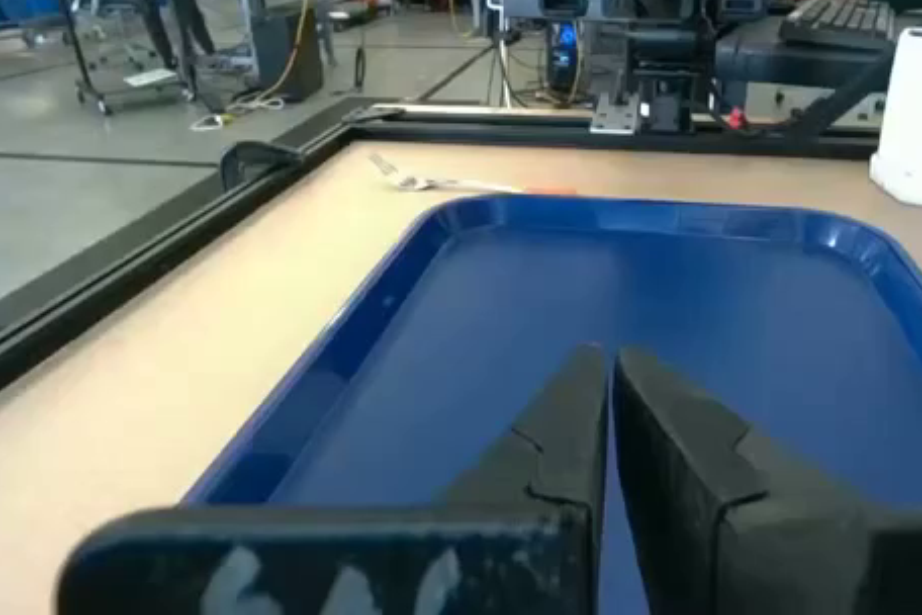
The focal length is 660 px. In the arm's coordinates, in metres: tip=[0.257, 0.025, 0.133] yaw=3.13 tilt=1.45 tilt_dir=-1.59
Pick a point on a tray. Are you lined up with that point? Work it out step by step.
Tray: at (775, 298)
Where the gripper would land if it went straight down: below the image
Offset right in the image ≈ 0.156 m
Offset up in the image ≈ 0.328 m
Image right, in the arm's axes = (cos(yaw), sin(yaw)) = (cos(3.13), sin(3.13)) = (-1.000, 0.012)
Image up, in the arm's axes = (-sin(yaw), cos(yaw)) = (-0.012, -1.000)
Move = offset right × image right + offset up × image up = 0.156 × (-1.000, 0.012) + 0.328 × (-0.012, -1.000) = (-0.160, -0.326) m
Goal = tip + move = (0.257, 0.025) + (-0.160, -0.326) = (0.097, -0.301) m
Distance to move = √((-0.160)² + (-0.326)²) = 0.363 m
Lined up (within 0.02 m)? 0.363 ≥ 0.02, so no
